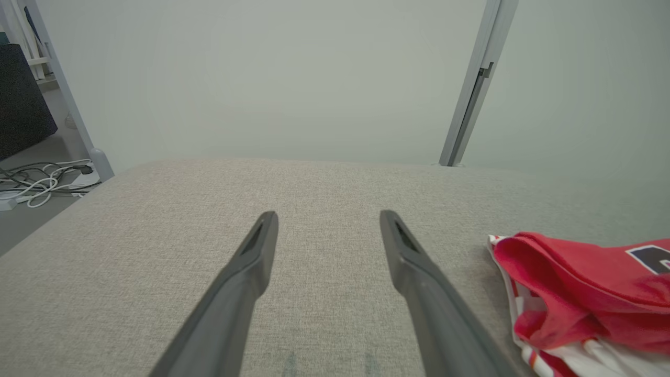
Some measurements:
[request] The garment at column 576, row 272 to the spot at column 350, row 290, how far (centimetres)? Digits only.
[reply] 15.1
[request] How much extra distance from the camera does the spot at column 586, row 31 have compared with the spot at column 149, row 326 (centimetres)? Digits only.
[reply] 37.9
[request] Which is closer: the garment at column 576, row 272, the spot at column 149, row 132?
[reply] garment at column 576, row 272
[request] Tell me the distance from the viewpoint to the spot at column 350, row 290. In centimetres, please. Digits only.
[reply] 20.1
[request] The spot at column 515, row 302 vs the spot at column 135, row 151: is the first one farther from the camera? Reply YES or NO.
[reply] NO
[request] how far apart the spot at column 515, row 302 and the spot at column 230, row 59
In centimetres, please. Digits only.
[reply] 68.6
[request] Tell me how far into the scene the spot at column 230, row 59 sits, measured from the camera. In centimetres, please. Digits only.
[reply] 58.6
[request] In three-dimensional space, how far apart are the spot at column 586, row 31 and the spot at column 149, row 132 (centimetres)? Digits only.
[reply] 111.5
